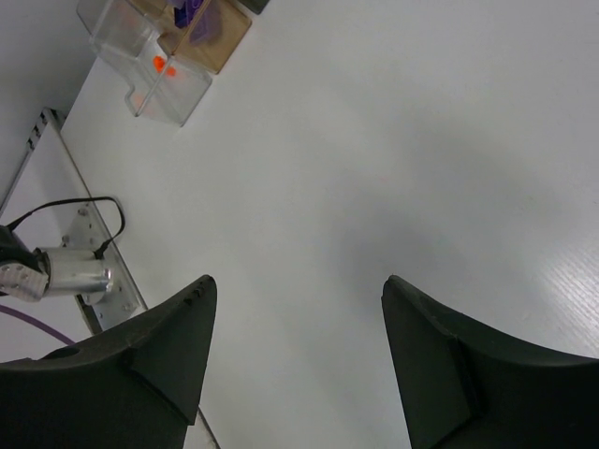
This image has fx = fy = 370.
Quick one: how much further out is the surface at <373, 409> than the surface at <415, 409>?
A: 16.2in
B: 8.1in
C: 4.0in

B

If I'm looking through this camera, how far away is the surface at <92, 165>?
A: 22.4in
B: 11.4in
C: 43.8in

A

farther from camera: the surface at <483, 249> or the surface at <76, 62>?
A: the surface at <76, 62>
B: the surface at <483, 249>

A

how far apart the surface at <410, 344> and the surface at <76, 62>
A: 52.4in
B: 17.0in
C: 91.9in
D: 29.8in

D

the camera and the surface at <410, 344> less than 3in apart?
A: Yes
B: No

B

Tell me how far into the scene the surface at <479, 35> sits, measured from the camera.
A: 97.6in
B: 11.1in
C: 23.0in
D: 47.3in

B

